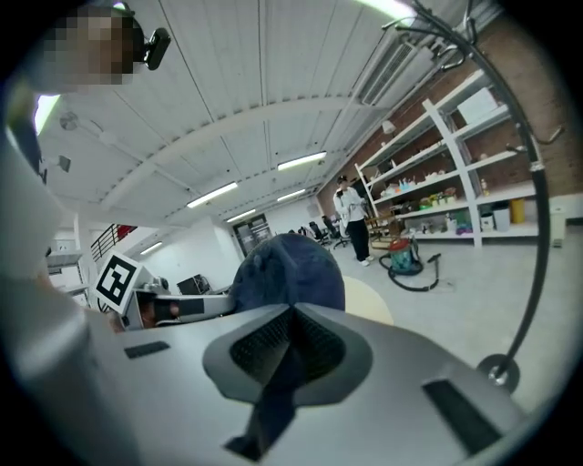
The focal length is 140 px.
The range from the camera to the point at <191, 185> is 257.2 cm.
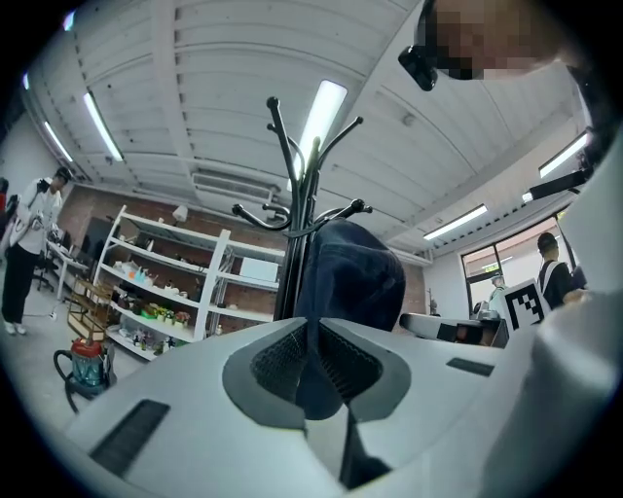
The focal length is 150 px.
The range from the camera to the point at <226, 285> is 206.0 cm.
